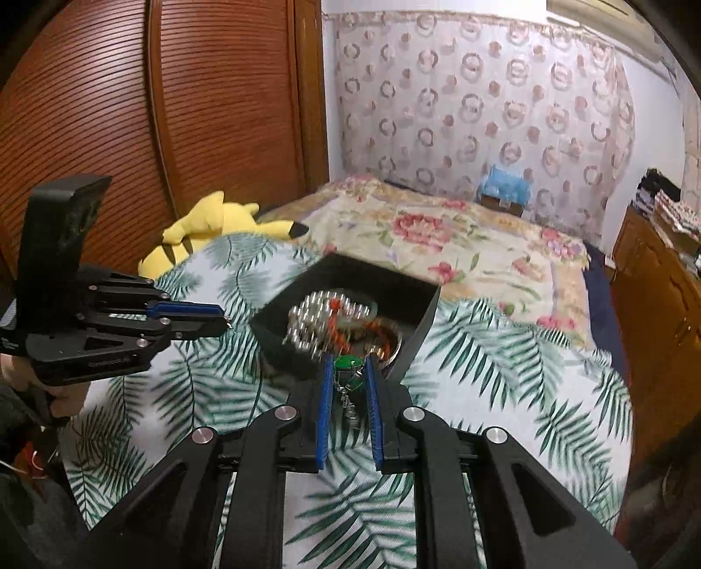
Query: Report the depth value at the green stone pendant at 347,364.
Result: ~12.3 centimeters
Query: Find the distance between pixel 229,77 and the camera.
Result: ~73.0 centimeters
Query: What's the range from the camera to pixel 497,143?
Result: ~145.7 centimeters
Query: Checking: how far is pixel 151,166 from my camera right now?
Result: ~67.9 centimeters
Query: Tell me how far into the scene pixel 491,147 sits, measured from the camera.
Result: ~149.9 centimeters
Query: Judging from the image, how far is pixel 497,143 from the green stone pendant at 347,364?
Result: ~201.1 centimeters
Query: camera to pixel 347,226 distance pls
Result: ~107.6 centimeters
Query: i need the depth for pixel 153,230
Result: ~78.7 centimeters
